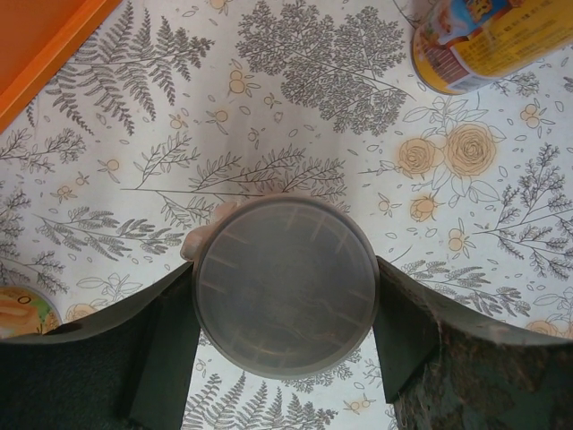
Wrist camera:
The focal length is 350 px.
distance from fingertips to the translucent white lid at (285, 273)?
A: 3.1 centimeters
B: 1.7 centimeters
A
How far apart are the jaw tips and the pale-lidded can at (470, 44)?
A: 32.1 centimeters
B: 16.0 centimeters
B
